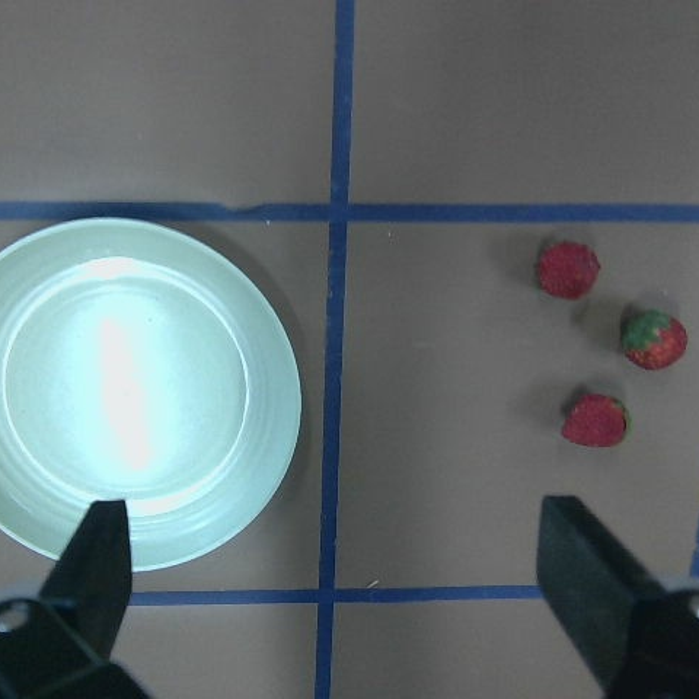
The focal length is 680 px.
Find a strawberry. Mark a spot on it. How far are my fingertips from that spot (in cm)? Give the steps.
Where the fingertips would meet: at (333, 512), depth ≈ 15.9 cm
Strawberry: at (653, 335), depth ≈ 36.7 cm
Ahead = object depth - fingertip depth = 36.7 - 15.9 = 20.8 cm
Right of the fingertips ≈ 18.8 cm
Down from the fingertips ≈ -4.5 cm
Distance = √(ahead² + right² + down²) = √(20.8² + 18.8² + (-4.5)²) = 28.4 cm
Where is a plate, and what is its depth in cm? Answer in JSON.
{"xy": [112, 363], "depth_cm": 37.7}
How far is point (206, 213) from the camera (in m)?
0.364
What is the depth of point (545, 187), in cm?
36.7
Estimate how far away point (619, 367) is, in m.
0.397
